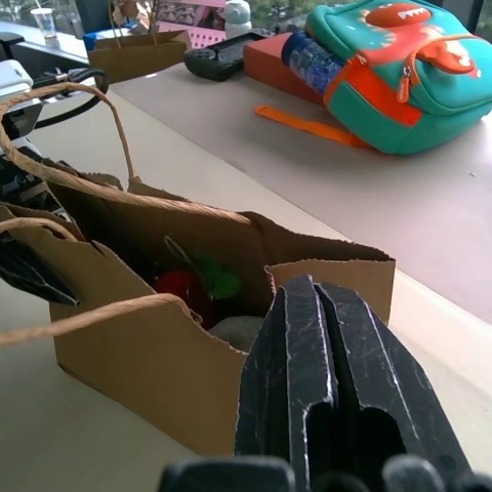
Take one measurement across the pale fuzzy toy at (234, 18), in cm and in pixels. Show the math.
True size ≈ 5.8 cm
Edge pixels: (225, 19), (250, 17)
Size in pixels = √((250 − 225)² + (19 − 17)²) = 25 px
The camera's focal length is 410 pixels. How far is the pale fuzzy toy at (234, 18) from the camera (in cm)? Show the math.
Distance = focal length × true size ÷ size in pixels = 410 × 5.8 ÷ 25 = 95.1 cm
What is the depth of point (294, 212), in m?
0.421
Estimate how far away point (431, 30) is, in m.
0.486
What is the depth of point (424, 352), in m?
0.298
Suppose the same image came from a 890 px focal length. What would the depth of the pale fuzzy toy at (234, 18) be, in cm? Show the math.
Distance = focal length × true size ÷ size in pixels = 890 × 5.8 ÷ 25 = 206.5 cm
